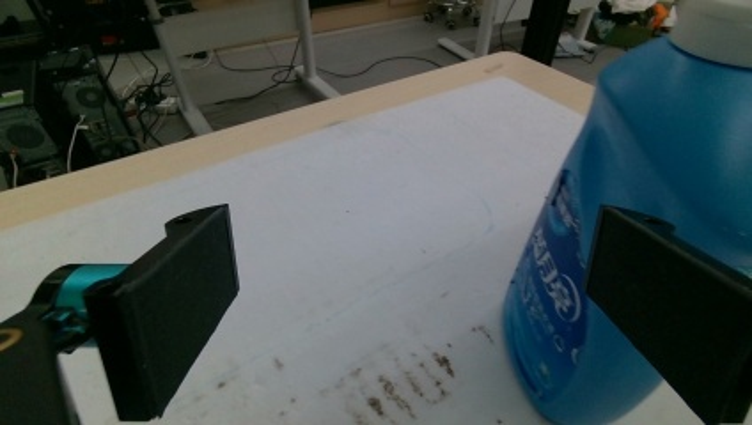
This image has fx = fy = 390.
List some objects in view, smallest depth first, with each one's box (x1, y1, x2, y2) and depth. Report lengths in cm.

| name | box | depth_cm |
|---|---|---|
| blue plastic bottle | [502, 0, 752, 425] | 10.9 |
| white desk | [0, 53, 591, 425] | 29.6 |
| black computer tower | [0, 60, 67, 188] | 115.6 |
| black computer tower | [39, 46, 140, 170] | 136.4 |
| white desk | [144, 0, 339, 135] | 147.5 |

